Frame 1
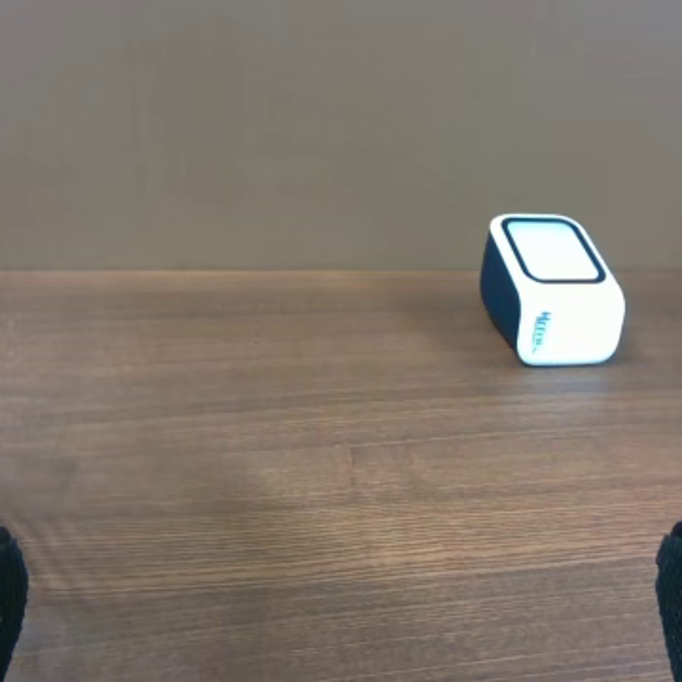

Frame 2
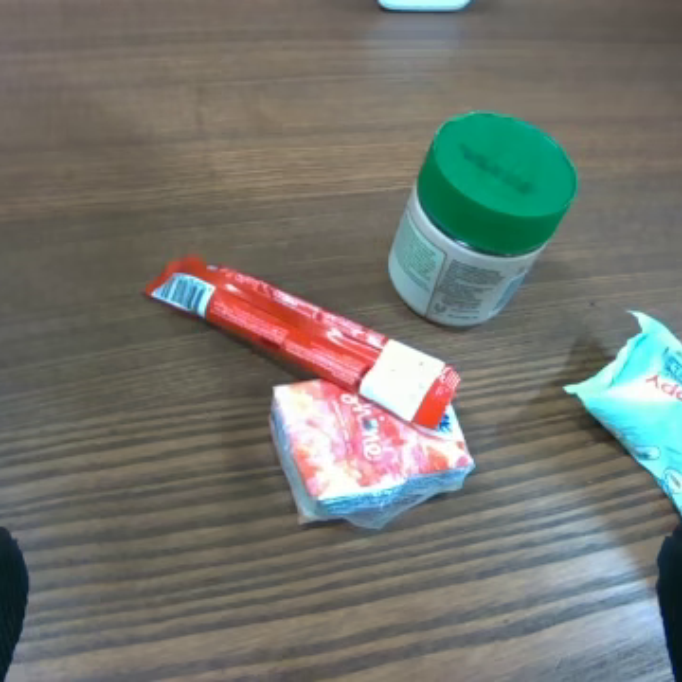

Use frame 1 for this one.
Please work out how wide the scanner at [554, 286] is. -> In reality, the scanner at [554, 286] is 117 millimetres wide.
